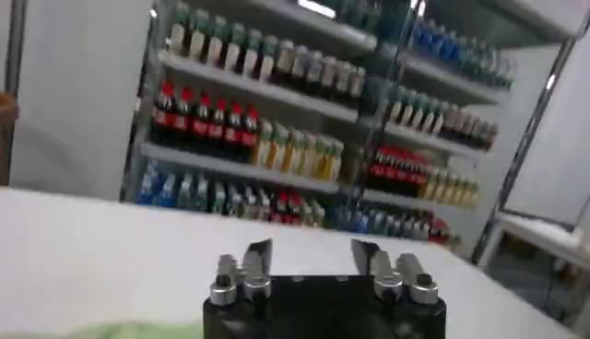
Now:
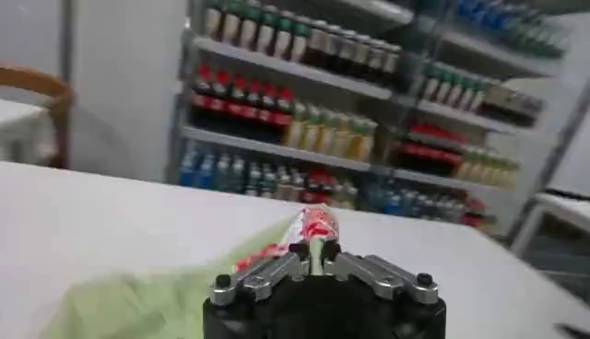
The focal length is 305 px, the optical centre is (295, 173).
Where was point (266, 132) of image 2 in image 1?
[233, 152]
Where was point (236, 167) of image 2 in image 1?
[200, 188]
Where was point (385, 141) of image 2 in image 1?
[354, 162]
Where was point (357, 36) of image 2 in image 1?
[323, 58]
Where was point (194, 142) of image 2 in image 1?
[156, 162]
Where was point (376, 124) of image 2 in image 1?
[343, 146]
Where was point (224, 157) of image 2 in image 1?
[187, 177]
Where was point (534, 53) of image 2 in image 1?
[486, 82]
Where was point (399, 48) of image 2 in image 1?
[364, 71]
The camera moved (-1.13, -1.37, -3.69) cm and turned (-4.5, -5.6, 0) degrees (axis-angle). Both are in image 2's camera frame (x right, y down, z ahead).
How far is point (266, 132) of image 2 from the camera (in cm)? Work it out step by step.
Same point in image 1: (233, 152)
Lens distortion: small
Corrected for the turn = (233, 152) rotated by (4.5, 5.6, 0) degrees = (263, 128)
Shift in y = 128 − 132 = -4 px, too small to triangulate
Depth ≈ 139.1 cm
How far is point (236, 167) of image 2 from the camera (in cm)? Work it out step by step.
Same point in image 1: (200, 188)
Lens distortion: small
Corrected for the turn = (200, 188) rotated by (4.5, 5.6, 0) degrees = (232, 164)
Shift in x = 232 − 236 = -4 px, too small to triangulate
Depth ≈ 137.1 cm
